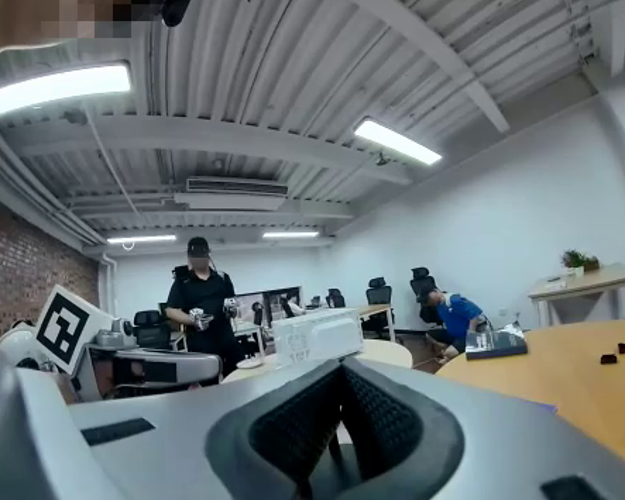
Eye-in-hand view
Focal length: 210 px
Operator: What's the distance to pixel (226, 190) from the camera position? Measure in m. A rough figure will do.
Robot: 2.8 meters.
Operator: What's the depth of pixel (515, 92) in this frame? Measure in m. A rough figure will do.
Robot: 1.5 meters.
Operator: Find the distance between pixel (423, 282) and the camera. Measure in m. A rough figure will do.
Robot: 3.0 meters.
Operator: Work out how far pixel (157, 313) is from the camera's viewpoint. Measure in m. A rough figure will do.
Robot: 2.4 meters.
